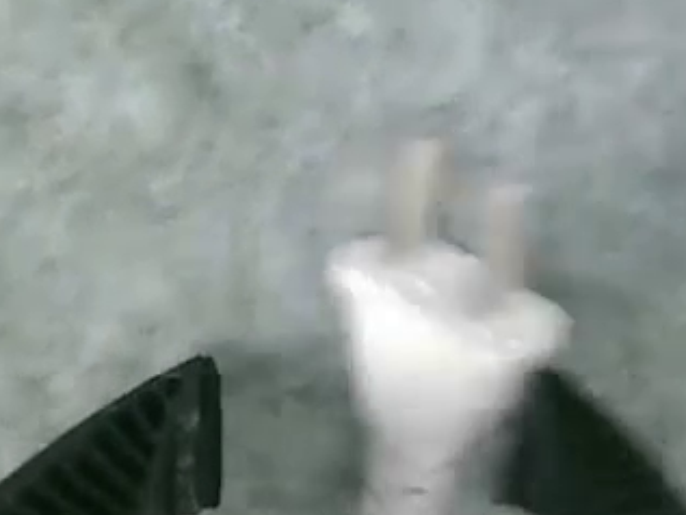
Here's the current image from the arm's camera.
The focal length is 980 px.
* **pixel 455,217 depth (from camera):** 5.0 inches
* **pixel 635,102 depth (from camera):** 4.9 inches
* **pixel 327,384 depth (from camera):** 5.2 inches
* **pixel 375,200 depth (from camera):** 4.8 inches
